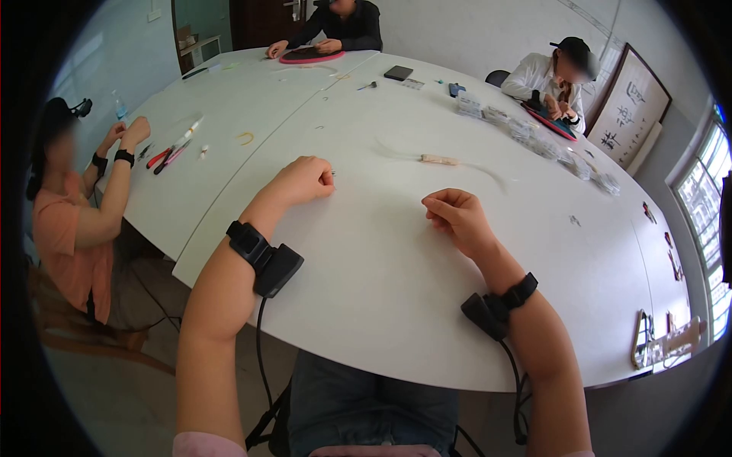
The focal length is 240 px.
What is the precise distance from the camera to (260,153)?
1.348 feet

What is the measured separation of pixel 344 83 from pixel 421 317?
706 millimetres

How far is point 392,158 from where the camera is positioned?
43.6 centimetres

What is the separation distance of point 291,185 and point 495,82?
1.546 meters

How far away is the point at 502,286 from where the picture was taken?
10.68 inches

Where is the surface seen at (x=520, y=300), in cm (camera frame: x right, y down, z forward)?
(17.4, 8.7, 24.7)

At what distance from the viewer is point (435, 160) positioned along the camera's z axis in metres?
0.441

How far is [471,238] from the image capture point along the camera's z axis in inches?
11.49

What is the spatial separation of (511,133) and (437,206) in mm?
505

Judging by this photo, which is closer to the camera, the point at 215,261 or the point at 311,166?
the point at 215,261

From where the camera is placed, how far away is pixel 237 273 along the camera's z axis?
0.233 metres

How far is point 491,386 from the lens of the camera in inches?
10.18

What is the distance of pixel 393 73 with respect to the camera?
73.1 centimetres

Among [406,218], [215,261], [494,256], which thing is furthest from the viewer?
[406,218]

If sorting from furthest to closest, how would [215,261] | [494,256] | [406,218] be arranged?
[406,218] → [494,256] → [215,261]

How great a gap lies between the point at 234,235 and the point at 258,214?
0.131 feet

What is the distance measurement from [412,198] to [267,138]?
1.108 ft

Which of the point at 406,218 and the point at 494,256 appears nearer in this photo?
the point at 494,256

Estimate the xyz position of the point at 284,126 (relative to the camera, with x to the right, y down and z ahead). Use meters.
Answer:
(-0.222, -0.238, 0.467)

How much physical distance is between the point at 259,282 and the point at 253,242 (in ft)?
0.161

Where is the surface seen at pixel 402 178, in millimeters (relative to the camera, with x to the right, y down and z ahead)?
(38, -93, 409)

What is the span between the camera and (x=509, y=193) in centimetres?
43.6
